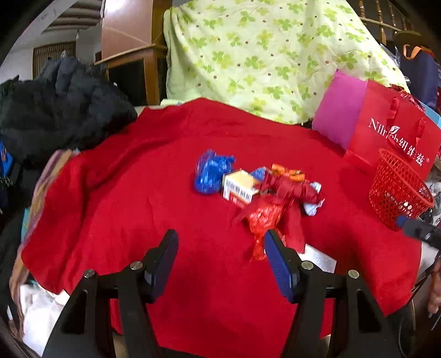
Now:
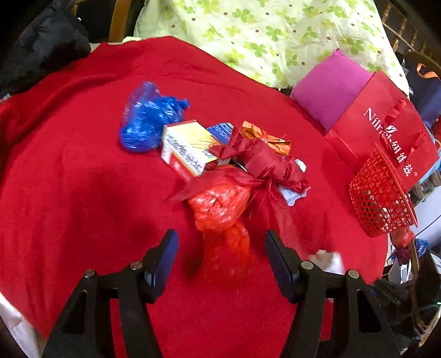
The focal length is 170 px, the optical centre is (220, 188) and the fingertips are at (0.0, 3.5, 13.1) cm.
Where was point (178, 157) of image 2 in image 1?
[234, 194]
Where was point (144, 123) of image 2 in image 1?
[210, 175]
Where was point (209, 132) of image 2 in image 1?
[251, 175]
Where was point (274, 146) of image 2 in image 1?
[294, 177]
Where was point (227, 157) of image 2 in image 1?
[264, 189]
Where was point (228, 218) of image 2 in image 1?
[269, 224]
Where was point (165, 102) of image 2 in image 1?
[220, 160]
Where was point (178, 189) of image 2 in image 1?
[237, 213]
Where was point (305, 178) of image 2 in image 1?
[319, 193]
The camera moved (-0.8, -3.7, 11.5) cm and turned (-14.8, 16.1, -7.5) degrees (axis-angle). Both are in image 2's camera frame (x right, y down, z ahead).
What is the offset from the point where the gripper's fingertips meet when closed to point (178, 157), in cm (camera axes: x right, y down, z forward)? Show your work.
Match in image 1: (234, 194)
Lens distortion: too large to triangulate
Depth ≈ 19.1 cm
Right of the camera ≈ -4.9 cm
Down from the camera ≈ -3.7 cm
From the fingertips = (right, down, depth) − fingertips = (-4.9, -3.7, 19.1) − (0.0, 3.5, 13.1) = (-4.9, -7.2, 6.0) cm
Between the fingers? no
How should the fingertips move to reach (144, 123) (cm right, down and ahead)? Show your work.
Match in image 1: (210, 175)
Lens distortion: too large to triangulate
Depth ≈ 17.7 cm
Right of the camera ≈ -9.0 cm
Down from the camera ≈ -7.9 cm
From the fingertips = (right, down, depth) − fingertips = (-9.0, -7.9, 17.7) − (0.0, 3.5, 13.1) = (-9.0, -11.4, 4.6) cm
Between the fingers? no
